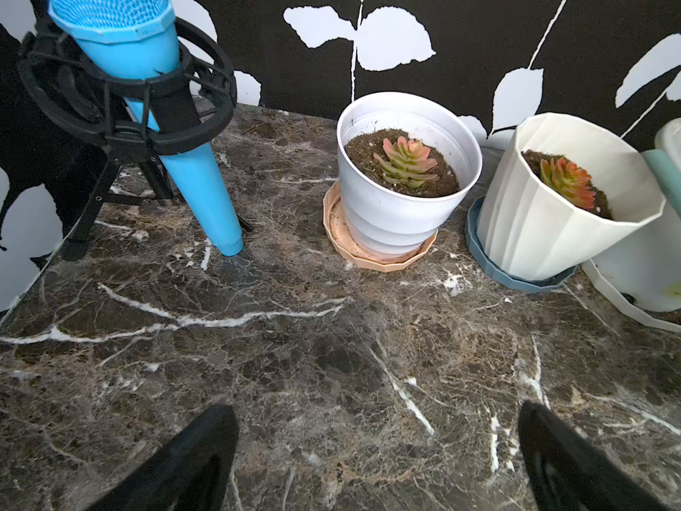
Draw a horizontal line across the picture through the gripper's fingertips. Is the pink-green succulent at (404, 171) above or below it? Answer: The pink-green succulent at (404, 171) appears above the gripper's fingertips in the picture.
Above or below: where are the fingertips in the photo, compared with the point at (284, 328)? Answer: The fingertips appear below the point at (284, 328) in the photo.
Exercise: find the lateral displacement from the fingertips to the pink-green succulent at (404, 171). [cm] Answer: About 2.6 centimeters right.
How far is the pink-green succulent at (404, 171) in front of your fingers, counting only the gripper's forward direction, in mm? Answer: Around 206 millimeters to go.
